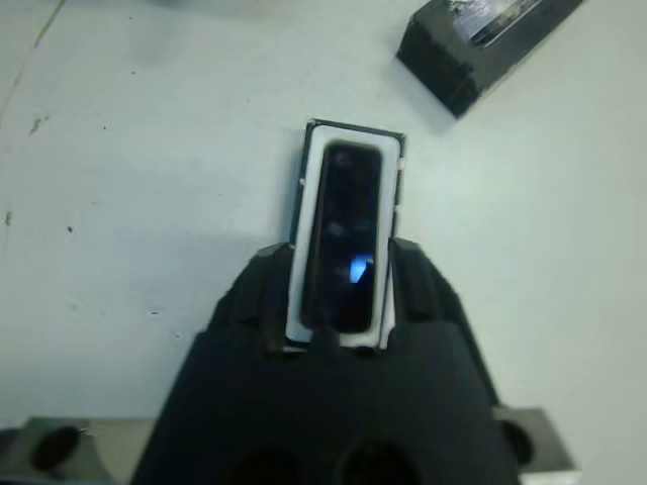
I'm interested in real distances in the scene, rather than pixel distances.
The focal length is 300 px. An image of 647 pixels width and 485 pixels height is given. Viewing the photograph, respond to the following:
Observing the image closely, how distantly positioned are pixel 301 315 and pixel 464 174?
0.388 ft

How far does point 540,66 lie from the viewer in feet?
0.59

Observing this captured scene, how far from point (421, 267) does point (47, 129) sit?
0.20 meters

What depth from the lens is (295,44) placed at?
0.545 ft

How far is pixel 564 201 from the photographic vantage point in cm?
17.1

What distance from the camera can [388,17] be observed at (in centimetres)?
17.3

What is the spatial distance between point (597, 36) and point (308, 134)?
0.21 metres

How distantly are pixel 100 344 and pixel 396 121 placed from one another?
0.19 meters

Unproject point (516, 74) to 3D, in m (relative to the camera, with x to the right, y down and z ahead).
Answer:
(0.108, -0.110, 0.176)

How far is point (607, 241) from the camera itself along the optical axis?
17.1 cm

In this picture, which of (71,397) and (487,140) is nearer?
(71,397)

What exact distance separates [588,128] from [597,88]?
1.18 inches

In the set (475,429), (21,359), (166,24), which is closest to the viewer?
(475,429)

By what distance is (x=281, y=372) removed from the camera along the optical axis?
5.5 centimetres

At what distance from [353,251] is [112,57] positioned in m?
0.17

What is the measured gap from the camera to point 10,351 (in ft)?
0.45

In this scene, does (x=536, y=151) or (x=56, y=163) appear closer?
(x=56, y=163)

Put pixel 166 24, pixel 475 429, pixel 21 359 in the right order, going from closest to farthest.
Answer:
pixel 475 429, pixel 21 359, pixel 166 24

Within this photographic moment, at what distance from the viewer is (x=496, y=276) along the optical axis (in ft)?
0.53

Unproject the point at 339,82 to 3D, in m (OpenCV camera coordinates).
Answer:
(0.003, -0.098, 0.166)

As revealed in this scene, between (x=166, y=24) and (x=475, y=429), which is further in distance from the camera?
(x=166, y=24)

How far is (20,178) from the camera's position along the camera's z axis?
145mm

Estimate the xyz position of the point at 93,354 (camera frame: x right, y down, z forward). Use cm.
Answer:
(-11.3, 4.5, 14.0)
